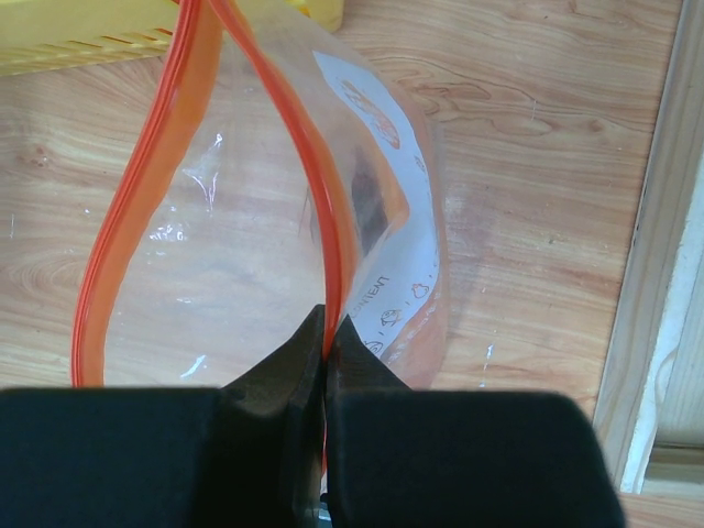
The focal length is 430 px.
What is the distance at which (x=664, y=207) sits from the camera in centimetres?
29.5

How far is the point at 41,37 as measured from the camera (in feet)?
0.69

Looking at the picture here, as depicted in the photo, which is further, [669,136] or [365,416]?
[669,136]

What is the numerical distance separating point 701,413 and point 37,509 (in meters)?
0.47

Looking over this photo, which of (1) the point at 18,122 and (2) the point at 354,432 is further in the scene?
(1) the point at 18,122

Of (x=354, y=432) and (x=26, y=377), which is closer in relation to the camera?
(x=354, y=432)

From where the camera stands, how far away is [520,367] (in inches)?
14.38

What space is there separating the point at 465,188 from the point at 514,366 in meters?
0.16

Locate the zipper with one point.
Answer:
(132, 198)

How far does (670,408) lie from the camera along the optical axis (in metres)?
0.36

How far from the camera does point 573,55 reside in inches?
11.81

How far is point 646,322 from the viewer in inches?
12.17

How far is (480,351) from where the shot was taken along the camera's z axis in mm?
364

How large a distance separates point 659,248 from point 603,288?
0.06m

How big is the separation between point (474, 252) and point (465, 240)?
0.041ft

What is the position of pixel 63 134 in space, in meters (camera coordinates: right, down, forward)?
(-0.229, -0.101, 0.340)

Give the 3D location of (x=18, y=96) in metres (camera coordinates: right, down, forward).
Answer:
(-0.261, -0.130, 0.334)

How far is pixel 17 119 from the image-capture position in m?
0.34

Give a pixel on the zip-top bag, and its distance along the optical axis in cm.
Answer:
[242, 242], 35.3 cm
